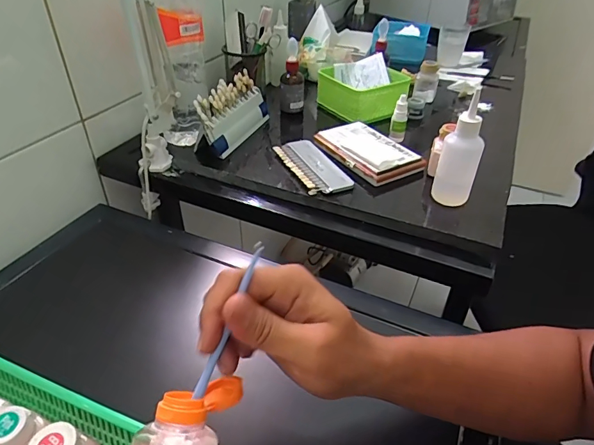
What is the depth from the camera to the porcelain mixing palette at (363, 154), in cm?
63.7
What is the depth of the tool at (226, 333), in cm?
27.0
